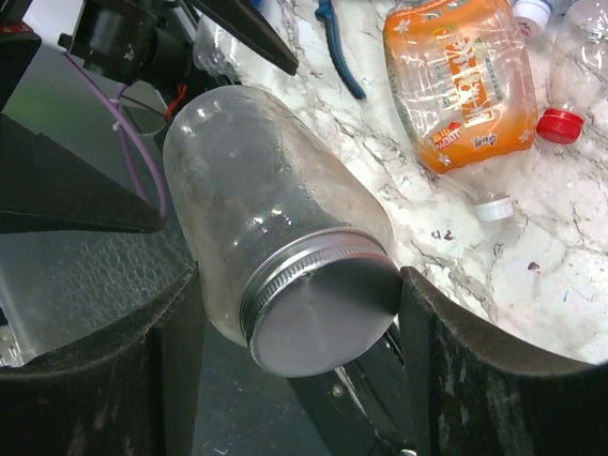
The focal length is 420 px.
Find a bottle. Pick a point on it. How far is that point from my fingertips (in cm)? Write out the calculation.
Where the fingertips would meet: pixel (311, 273), depth ≈ 14.9 cm
Bottle: pixel (458, 67), depth ≈ 34.1 cm
Forward = object depth - fingertip depth = 34.1 - 14.9 = 19.2 cm
Right of the fingertips ≈ 11.3 cm
Down from the fingertips ≈ -14.2 cm
Distance = √(forward² + right² + down²) = √(19.2² + 11.3² + (-14.2)²) = 26.4 cm
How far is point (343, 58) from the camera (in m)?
0.433
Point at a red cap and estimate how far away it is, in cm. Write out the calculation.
Pixel: (558, 126)
Edges: (540, 119), (579, 133)
Size in the image = √((579 - 540)² + (133 - 119)²) = 41 px
True size ≈ 3.1 cm
Distance = focal length · true size / size in the image = 420 · 3.1 / 41 = 31.8 cm
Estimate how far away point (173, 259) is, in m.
0.521
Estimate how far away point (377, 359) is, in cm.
42.9
